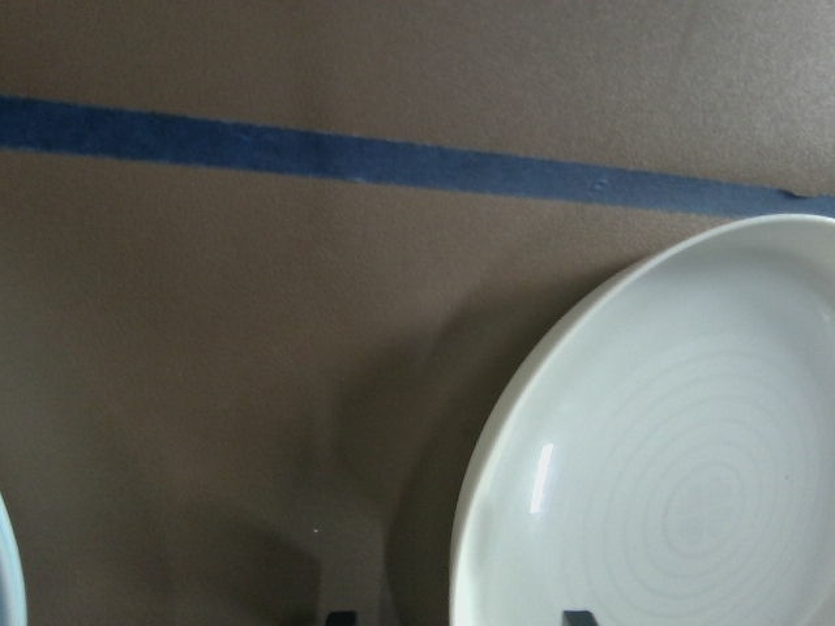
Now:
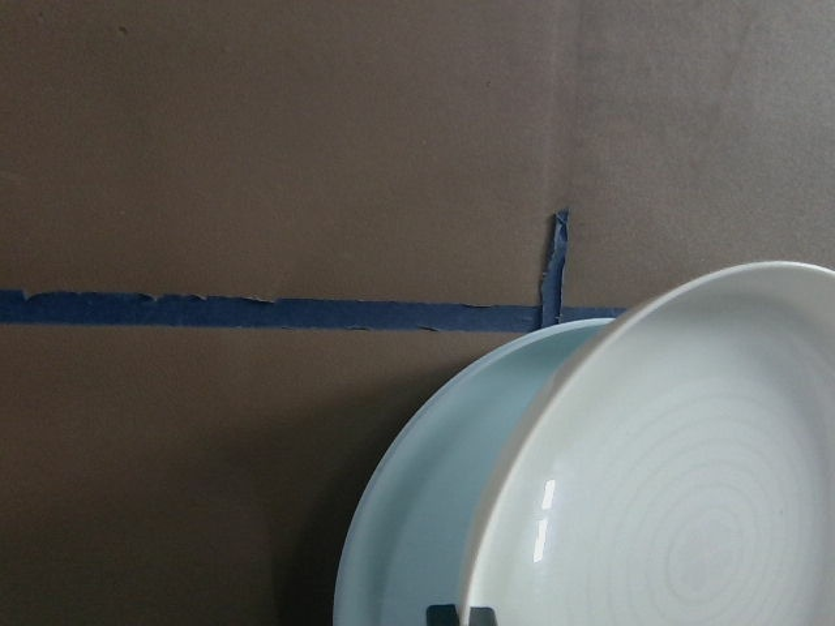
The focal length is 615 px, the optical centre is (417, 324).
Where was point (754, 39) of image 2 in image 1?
out of view
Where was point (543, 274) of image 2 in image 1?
out of view
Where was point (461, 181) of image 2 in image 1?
out of view
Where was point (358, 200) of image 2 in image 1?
out of view
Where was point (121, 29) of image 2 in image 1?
out of view
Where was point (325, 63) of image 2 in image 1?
out of view
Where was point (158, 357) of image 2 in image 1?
out of view
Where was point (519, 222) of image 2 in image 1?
out of view
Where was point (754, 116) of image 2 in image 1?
out of view
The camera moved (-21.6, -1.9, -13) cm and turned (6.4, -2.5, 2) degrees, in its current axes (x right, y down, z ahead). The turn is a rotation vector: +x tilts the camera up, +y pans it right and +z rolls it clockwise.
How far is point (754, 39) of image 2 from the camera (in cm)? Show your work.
In image 1: out of view, so can't triangulate
Depth: about 24.3 cm
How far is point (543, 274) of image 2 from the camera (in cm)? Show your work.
In image 1: out of view, so can't triangulate
Depth: about 22.3 cm
